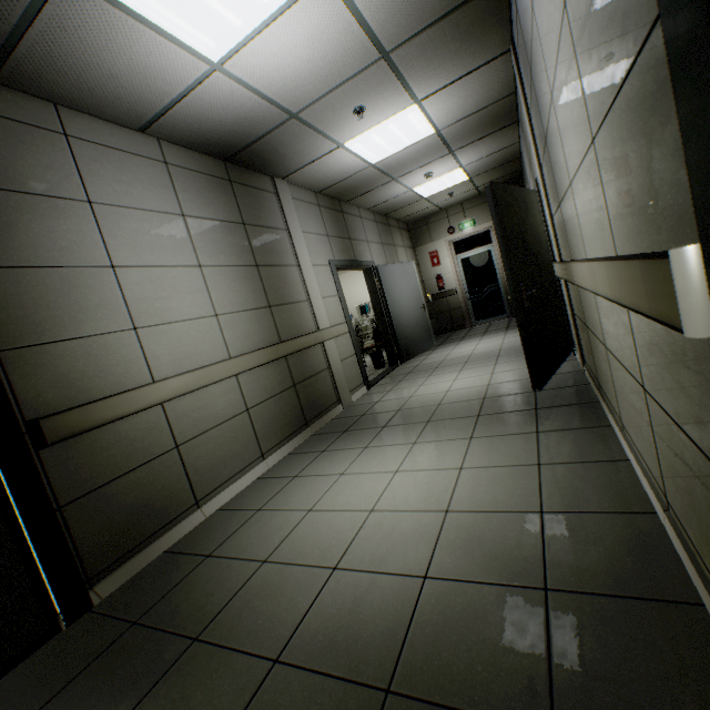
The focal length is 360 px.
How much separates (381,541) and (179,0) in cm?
333

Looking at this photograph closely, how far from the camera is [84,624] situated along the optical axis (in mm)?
2018

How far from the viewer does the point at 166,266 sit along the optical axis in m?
3.08

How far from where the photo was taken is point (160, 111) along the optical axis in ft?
9.64

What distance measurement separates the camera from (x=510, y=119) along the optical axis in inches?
199

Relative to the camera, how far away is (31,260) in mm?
2252

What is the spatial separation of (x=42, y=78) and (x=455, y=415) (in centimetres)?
409

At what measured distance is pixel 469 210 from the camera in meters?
9.36

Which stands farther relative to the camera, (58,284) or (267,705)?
(58,284)

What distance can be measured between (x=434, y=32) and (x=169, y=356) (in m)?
3.46

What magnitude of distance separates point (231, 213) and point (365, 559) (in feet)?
11.9

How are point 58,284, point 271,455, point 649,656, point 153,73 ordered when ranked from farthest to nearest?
point 271,455
point 153,73
point 58,284
point 649,656

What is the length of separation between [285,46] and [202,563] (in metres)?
3.67

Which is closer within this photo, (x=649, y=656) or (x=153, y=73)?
(x=649, y=656)

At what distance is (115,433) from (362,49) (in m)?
3.51

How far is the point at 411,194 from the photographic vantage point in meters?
7.32

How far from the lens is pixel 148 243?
2975 mm

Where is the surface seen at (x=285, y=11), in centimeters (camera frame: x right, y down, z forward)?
(-46, -228, 235)

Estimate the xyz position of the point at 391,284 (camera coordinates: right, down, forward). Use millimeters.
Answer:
(744, -1453, 7324)

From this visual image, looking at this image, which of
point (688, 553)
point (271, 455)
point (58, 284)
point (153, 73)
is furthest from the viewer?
point (271, 455)

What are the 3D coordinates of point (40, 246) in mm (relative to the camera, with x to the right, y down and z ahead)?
(-2045, -703, 2309)

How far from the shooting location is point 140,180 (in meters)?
3.03
